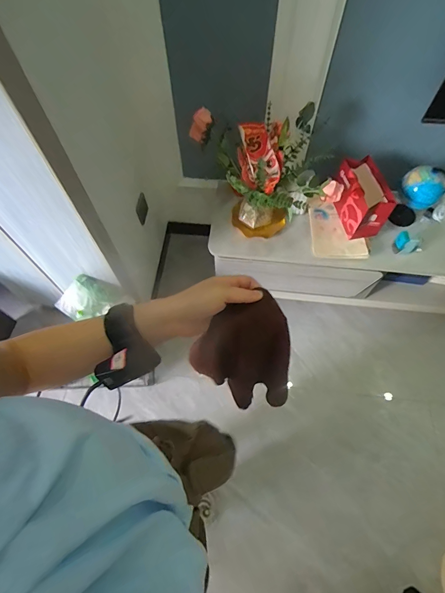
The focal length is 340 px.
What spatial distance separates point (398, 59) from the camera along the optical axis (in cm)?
89.3

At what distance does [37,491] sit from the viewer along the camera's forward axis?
0.199 meters

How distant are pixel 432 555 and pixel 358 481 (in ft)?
0.910

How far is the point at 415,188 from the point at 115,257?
102.6 centimetres

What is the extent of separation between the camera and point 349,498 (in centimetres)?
118.0

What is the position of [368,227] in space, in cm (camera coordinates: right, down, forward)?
(46.7, -22.3, 107.7)

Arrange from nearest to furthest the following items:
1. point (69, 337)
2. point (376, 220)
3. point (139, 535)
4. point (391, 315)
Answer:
point (139, 535) < point (69, 337) < point (376, 220) < point (391, 315)

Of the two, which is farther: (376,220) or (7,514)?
(376,220)

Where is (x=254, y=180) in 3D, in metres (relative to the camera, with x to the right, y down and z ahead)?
(0.091, -0.333, 0.966)

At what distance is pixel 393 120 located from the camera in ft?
3.350

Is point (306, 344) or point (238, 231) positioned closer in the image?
point (238, 231)

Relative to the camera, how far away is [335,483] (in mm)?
1203

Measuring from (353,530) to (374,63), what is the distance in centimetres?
143.5

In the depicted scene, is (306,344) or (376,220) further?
(306,344)

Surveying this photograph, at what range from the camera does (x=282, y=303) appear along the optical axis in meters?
1.444

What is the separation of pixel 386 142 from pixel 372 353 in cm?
80.7

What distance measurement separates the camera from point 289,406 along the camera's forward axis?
133.5 centimetres

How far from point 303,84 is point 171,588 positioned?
111.9 centimetres

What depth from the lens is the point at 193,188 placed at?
52.13 inches

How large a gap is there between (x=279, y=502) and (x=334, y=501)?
190mm

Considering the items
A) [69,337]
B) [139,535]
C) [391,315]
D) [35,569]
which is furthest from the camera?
[391,315]

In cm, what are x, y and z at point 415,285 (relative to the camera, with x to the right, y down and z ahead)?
(76.7, -4.4, 133.8)

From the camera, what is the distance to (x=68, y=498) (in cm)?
21.1
